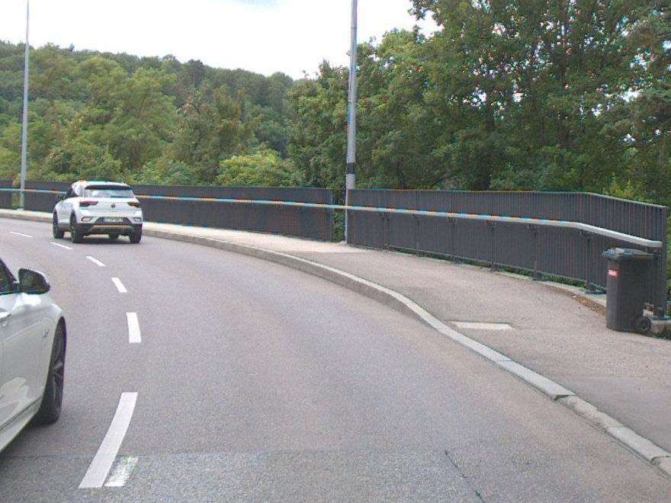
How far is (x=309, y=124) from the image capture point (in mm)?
41043

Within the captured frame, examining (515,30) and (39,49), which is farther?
(39,49)

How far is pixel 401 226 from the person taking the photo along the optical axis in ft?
86.8

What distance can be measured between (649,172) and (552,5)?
190 inches

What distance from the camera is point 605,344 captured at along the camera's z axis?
12.7 meters

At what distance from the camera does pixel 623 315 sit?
47.4 ft

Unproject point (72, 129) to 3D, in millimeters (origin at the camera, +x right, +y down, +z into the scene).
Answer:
(-14018, -6188, 66314)

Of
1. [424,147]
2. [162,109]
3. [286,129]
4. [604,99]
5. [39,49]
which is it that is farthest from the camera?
[39,49]

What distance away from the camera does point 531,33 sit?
1138 inches

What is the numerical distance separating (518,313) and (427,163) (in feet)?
66.5

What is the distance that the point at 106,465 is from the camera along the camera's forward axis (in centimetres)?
712

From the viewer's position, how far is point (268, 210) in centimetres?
3606

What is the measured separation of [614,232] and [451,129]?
16350mm

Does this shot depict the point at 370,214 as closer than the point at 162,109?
Yes

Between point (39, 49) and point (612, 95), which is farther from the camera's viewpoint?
point (39, 49)

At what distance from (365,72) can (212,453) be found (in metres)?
27.5

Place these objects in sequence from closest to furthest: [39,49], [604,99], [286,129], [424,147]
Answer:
1. [604,99]
2. [424,147]
3. [286,129]
4. [39,49]

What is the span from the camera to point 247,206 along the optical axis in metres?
38.0

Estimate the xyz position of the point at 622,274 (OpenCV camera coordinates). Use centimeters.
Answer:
(339, 27, 1439)

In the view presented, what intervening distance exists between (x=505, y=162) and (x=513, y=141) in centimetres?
138

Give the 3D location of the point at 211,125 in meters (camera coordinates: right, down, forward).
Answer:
(-4.96, -4.83, 49.59)

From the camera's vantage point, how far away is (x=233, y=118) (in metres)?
49.4

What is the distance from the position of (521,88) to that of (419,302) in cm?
1445
